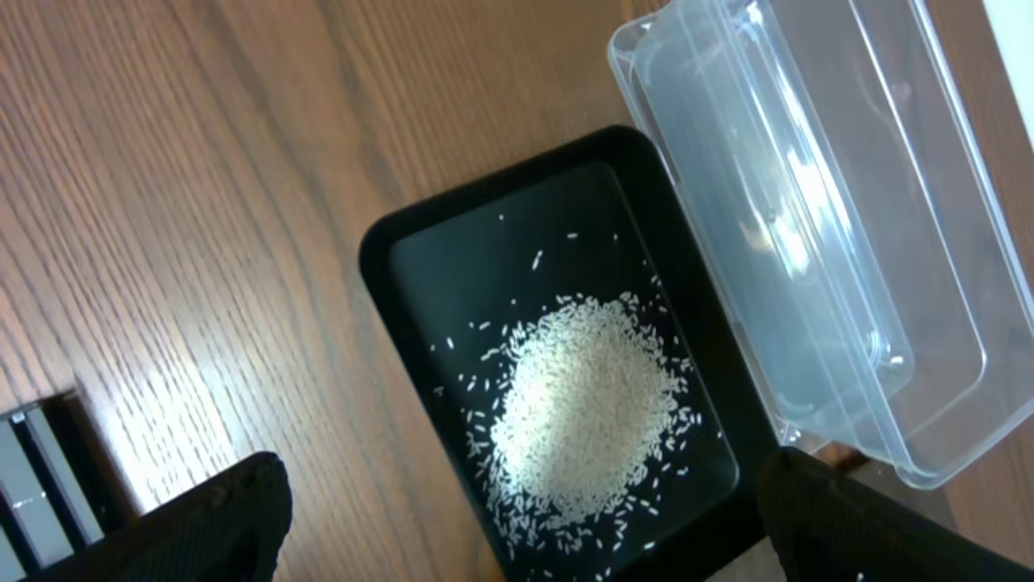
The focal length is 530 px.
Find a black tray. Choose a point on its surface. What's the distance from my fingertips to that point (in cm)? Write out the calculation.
Where the fingertips would meet: at (516, 478), depth ~ 9.5 cm
Black tray: at (446, 256), depth ~ 31.1 cm
Forward = object depth - fingertip depth = 31.1 - 9.5 = 21.6 cm
Right of the fingertips ~ -4.3 cm
Down from the fingertips ~ -5.5 cm
Total distance = sqrt(forward**2 + right**2 + down**2) = sqrt(21.6**2 + (-4.3)**2 + (-5.5)**2) = 22.7 cm
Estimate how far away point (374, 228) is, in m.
0.275
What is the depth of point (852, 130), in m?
0.348
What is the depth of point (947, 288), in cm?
33.7
